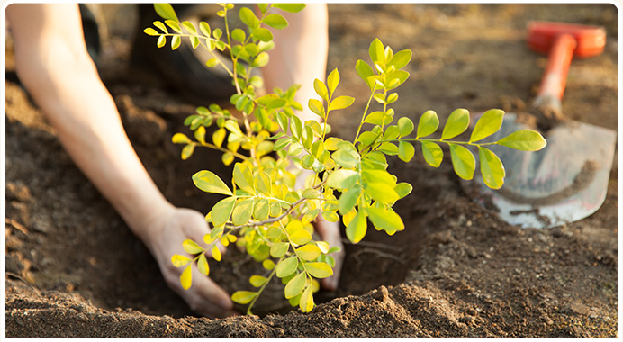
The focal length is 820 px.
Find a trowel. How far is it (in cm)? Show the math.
Position in the image: (567, 146)
Edge pixels: (540, 227), (573, 25)
Apparent span = sqrt((573 - 540)**2 + (227 - 25)**2) = 205 px
True span ~ 23.0 cm
Distance from the camera = focal length * true span / apparent span = 820 * 23.0 / 205 = 92.0 cm
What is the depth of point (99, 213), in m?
0.954
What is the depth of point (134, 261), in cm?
91.3
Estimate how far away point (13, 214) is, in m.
0.900
